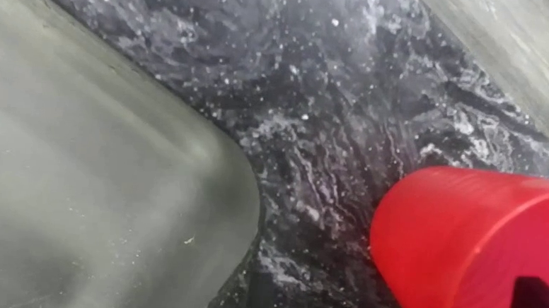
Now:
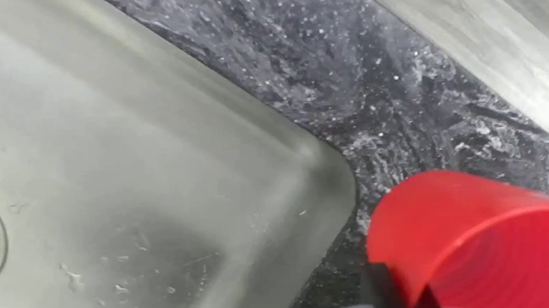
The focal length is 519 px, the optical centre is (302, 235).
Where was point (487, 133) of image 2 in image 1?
[469, 132]
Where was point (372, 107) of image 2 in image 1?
[293, 69]
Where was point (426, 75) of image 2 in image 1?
[383, 25]
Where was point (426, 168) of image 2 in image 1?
[375, 179]
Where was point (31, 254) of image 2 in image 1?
out of view
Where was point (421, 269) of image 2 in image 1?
moved
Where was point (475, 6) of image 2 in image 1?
hidden
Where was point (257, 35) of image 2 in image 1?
out of view
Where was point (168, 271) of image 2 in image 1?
out of view
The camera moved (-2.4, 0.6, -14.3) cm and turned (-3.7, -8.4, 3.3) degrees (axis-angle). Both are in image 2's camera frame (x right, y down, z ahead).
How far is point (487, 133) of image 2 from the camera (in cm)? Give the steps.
Same point in image 1: (469, 132)
Lens distortion: small
Without the rotation = (469, 132) rotated by (3.7, 8.4, -3.3) degrees = (553, 77)
Shift in x = 553 - 487 = 66 px
Pixels from centre = 553 - 302 = 251 px
Depth = (focal length * move right - pixels from centre * move ahead) / shift = (519 * (-2.4) - 251 * (-14.3)) / 66 = (-1245.6 - (-3589.3)) / 66 = 2343.7 / 66 = 35.5 cm
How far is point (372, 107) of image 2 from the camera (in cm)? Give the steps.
Same point in image 1: (293, 69)
Lens distortion: small
Without the rotation = (293, 69) rotated by (3.7, 8.4, -3.3) degrees = (359, 28)
Shift in y = 28 - 107 = -79 px
Pixels from centre = 28 - 235 = -207 px
Depth = (focal length * move down - pixels from centre * move ahead) / shift = (519 * 0.6 - (-207) * (-14.3)) / (-79) = (311.4 - 2960.1) / (-79) = -2648.7 / (-79) = 33.5 cm
